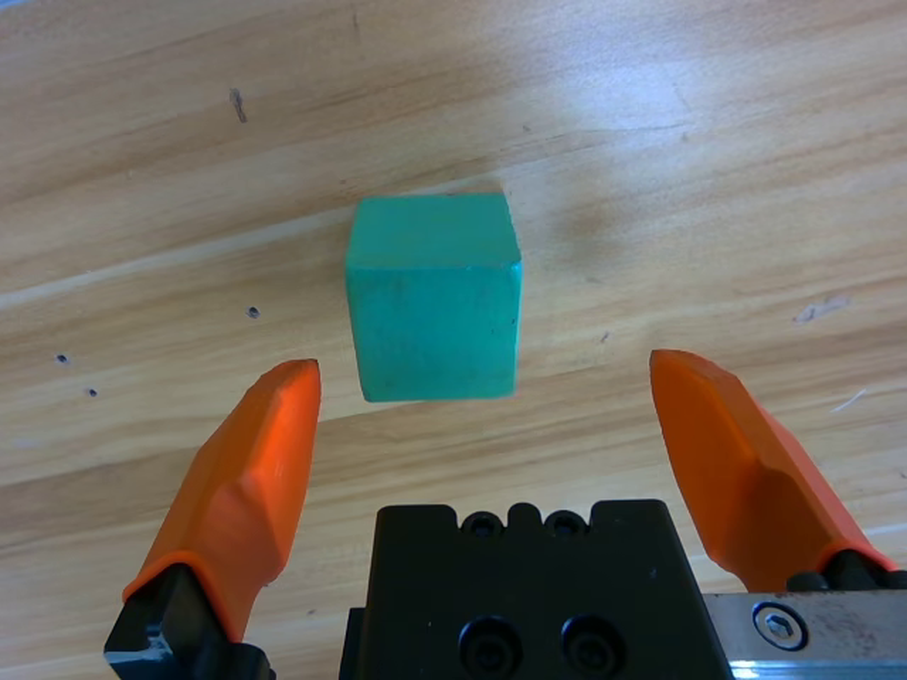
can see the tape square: No
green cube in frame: Yes
